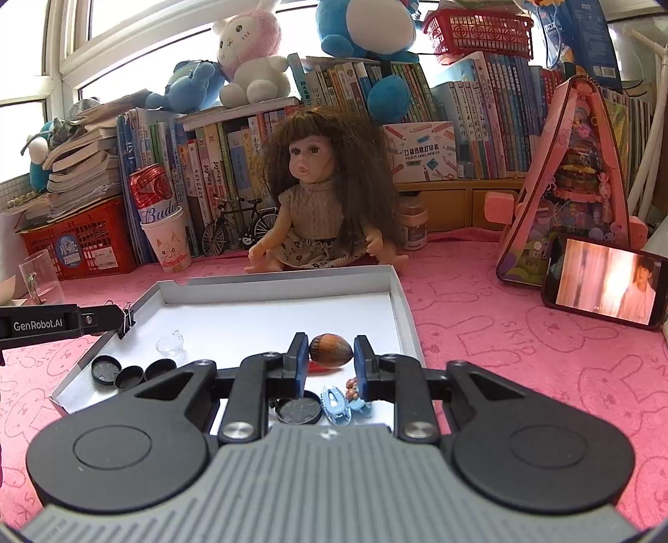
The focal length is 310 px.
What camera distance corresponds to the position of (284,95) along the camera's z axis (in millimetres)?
498

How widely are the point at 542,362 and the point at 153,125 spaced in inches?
25.81

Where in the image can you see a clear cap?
(171, 344)

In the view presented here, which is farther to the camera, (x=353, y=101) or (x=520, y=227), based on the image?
(x=353, y=101)

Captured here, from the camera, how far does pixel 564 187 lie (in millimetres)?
263

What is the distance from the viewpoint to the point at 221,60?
0.499 metres

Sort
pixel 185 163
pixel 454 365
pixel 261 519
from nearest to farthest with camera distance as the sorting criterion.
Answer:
pixel 261 519
pixel 454 365
pixel 185 163

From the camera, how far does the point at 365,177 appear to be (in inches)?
14.93

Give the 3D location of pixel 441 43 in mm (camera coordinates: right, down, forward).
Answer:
(208, -420, 449)

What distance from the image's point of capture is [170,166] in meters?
0.492

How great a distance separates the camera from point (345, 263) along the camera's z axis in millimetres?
422

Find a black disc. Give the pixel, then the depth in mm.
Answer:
(299,409), 207 mm

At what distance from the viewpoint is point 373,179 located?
1.252 feet

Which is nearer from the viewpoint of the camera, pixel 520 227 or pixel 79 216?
pixel 520 227

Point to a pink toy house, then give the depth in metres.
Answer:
(571, 187), 0.258 metres

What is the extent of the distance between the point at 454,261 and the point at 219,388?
0.385m

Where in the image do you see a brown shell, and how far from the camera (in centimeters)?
[331, 351], 14.0 centimeters

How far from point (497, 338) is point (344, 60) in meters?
0.492

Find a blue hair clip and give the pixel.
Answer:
(336, 404)

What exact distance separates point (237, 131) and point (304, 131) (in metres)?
0.193

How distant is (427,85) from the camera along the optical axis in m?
0.463

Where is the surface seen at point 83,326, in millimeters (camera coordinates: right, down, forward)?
(-144, 35, 137)

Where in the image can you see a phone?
(606, 284)
